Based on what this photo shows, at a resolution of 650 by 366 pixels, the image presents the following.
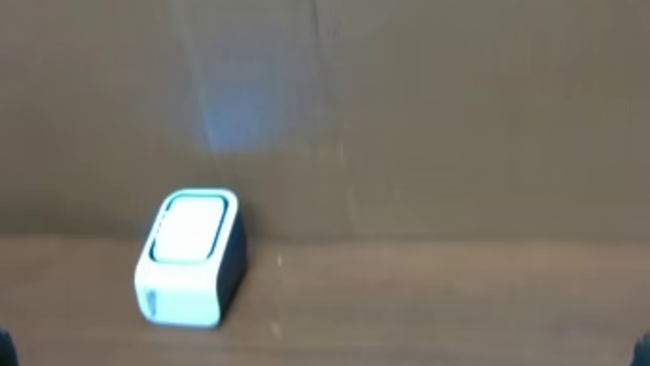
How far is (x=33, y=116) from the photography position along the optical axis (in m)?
0.74

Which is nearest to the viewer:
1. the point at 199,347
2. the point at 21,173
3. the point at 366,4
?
the point at 366,4

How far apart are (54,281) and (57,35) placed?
0.29m

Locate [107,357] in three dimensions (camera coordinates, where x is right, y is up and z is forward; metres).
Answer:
(-0.215, -0.171, 0.626)

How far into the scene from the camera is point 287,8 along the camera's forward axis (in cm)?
58.7

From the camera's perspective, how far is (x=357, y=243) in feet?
2.34

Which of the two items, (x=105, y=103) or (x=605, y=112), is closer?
(x=605, y=112)

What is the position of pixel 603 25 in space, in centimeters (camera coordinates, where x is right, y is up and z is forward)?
(24.8, 14.0, 53.0)

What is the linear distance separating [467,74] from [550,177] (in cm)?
14.1

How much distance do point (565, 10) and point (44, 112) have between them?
59.0 cm

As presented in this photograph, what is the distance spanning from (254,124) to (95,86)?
7.52 inches

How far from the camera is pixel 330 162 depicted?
67.2 cm

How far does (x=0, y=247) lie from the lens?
2.714 feet

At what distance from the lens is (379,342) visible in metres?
0.58

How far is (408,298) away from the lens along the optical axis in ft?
2.06

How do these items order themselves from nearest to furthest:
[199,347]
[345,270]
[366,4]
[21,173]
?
[366,4], [199,347], [345,270], [21,173]

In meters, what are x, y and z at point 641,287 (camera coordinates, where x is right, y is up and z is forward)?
(0.302, -0.099, 0.587)

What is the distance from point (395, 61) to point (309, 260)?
247 millimetres

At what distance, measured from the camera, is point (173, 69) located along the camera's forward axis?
65.5 cm

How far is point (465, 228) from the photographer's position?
2.229 feet

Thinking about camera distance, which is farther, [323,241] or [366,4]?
[323,241]

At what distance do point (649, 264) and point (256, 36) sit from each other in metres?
0.45
